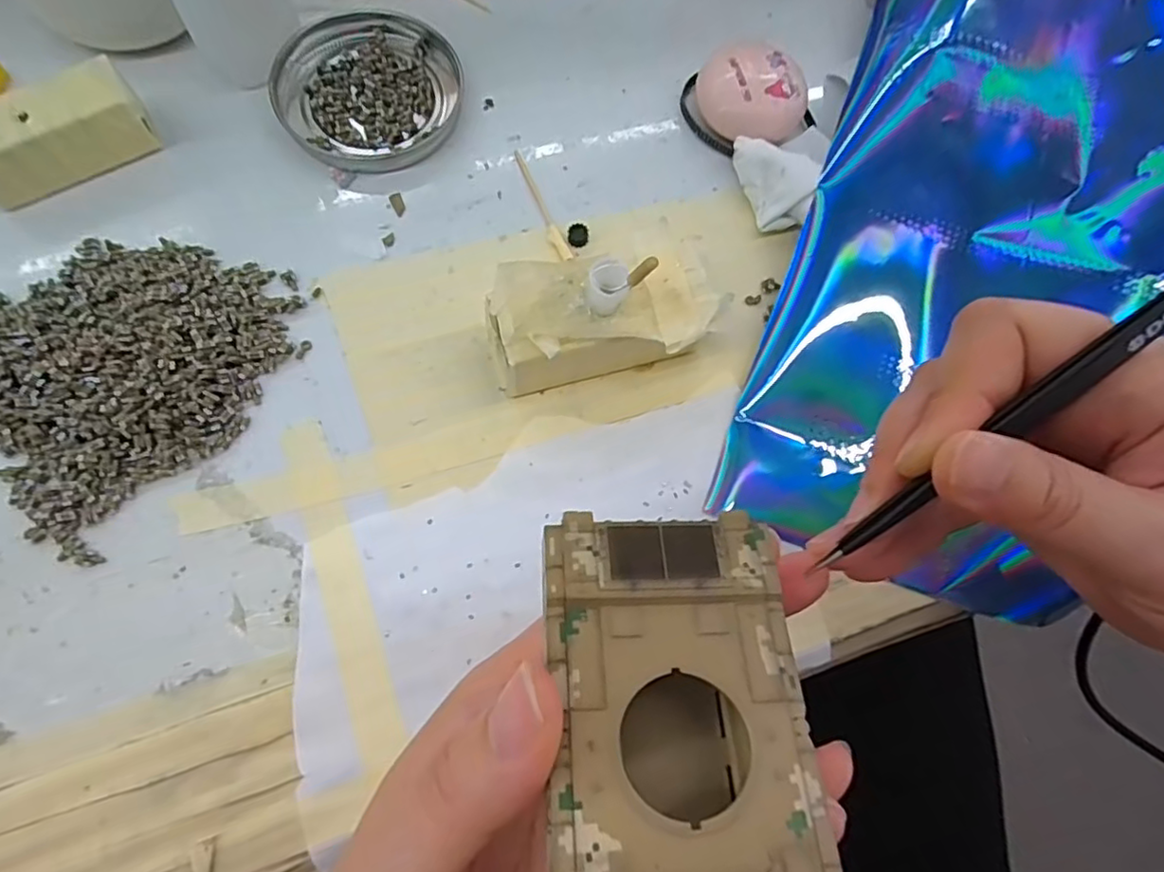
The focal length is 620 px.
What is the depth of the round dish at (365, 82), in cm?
27.2
